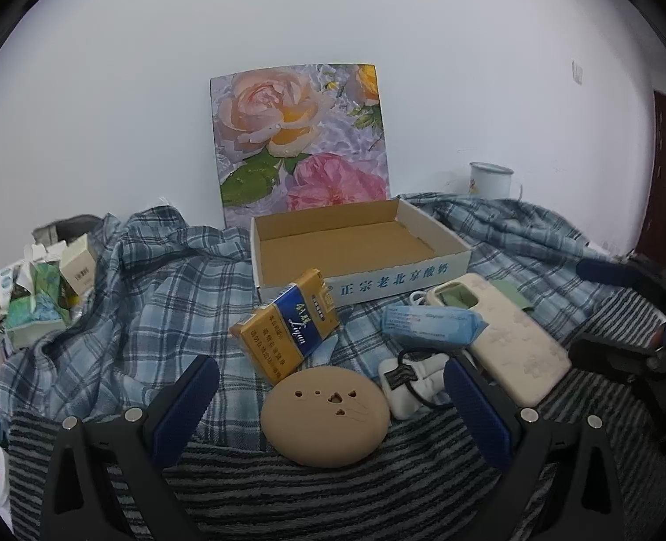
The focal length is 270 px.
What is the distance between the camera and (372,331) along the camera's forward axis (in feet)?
0.803

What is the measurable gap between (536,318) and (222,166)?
1.638ft

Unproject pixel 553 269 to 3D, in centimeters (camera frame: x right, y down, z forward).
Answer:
(32.7, -0.4, 30.4)

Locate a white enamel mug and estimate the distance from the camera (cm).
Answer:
[491, 179], 47.7 cm

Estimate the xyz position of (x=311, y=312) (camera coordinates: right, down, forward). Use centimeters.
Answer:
(-1.8, 3.4, 21.8)

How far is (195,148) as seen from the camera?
0.415 metres

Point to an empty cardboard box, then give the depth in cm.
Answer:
[354,249], 37.0 cm

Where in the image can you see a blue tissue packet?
(429, 324)

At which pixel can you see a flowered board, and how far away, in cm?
(301, 139), 42.2 cm

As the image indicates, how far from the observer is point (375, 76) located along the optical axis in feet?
1.343

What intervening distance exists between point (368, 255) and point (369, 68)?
364 mm

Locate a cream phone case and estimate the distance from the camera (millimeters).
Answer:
(505,338), 187 millimeters

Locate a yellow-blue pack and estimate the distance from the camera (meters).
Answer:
(289, 324), 0.200 meters

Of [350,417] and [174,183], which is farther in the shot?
[174,183]

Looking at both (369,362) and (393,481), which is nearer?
(393,481)

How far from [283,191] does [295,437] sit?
1.285 ft

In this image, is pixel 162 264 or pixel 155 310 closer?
pixel 155 310

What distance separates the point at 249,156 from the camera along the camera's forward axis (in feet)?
1.357

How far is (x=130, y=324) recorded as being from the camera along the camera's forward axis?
0.238 meters

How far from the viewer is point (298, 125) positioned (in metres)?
0.414

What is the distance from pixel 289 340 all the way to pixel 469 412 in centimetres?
14.3

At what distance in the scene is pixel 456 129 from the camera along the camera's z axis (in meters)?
0.532

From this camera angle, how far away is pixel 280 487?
104 mm
